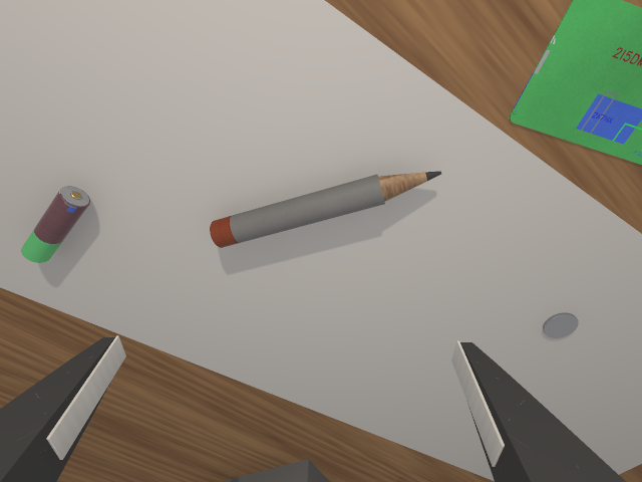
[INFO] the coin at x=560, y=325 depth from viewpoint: 23 cm.
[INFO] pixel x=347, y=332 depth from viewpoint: 24 cm.
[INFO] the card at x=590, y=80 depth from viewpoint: 16 cm.
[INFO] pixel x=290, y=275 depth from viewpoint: 22 cm.
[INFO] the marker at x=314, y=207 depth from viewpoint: 18 cm.
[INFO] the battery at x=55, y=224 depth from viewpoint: 19 cm.
